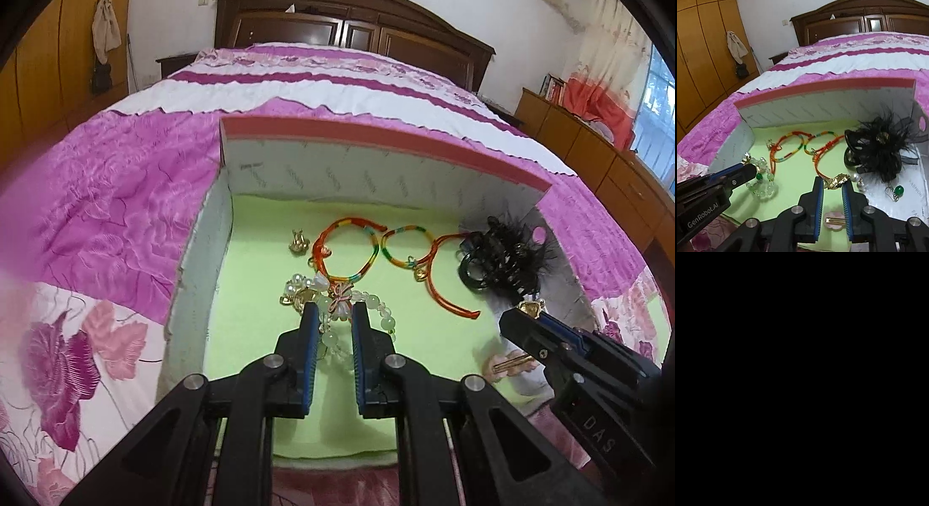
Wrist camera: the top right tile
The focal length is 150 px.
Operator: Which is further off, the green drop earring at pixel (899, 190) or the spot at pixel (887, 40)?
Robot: spot at pixel (887, 40)
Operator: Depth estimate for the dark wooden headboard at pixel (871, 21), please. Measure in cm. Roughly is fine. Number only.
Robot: 129
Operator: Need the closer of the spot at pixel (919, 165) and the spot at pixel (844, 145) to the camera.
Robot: spot at pixel (919, 165)
